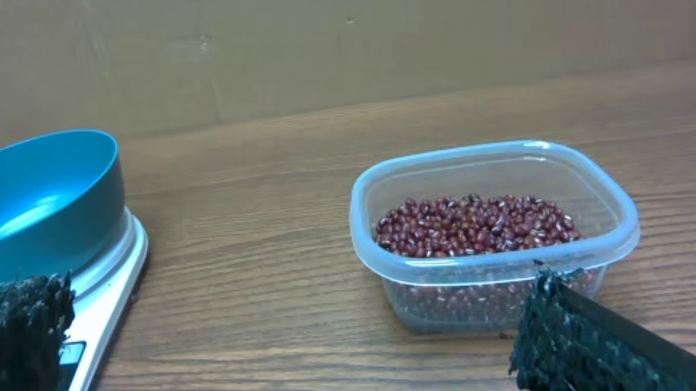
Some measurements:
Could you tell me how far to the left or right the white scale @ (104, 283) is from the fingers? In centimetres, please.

14.9 centimetres left

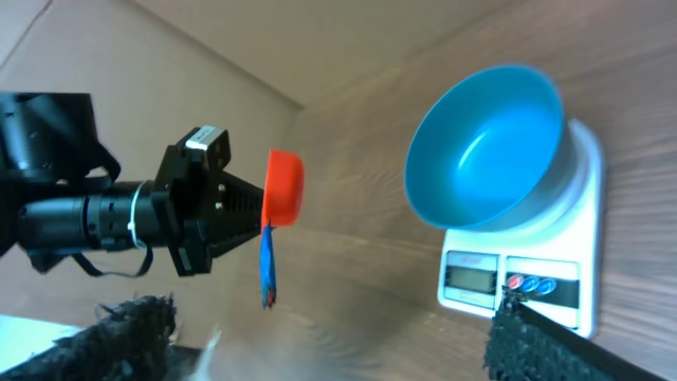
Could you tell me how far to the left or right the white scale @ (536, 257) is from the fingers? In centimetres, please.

18.4 centimetres right

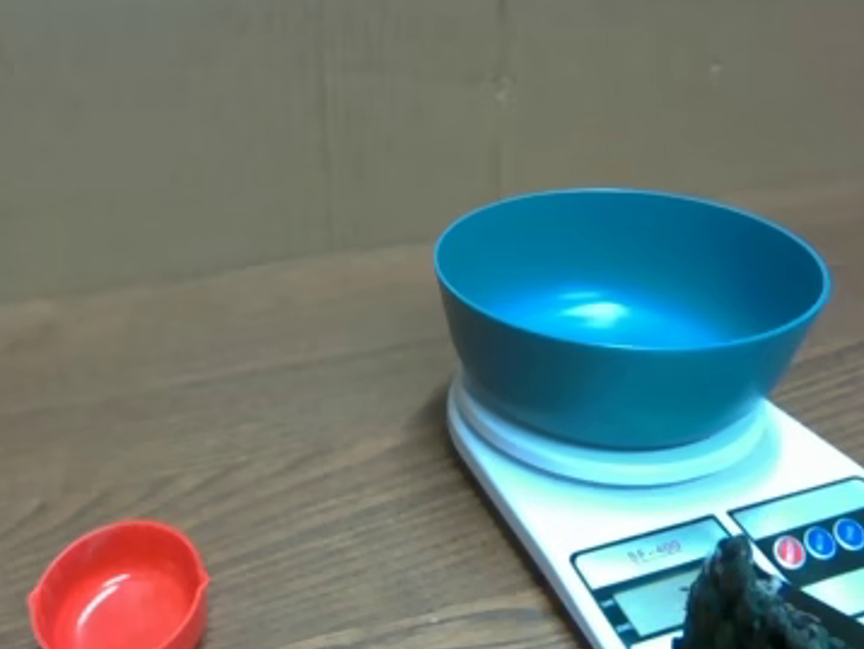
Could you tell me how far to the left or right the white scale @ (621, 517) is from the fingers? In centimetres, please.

12.0 centimetres right

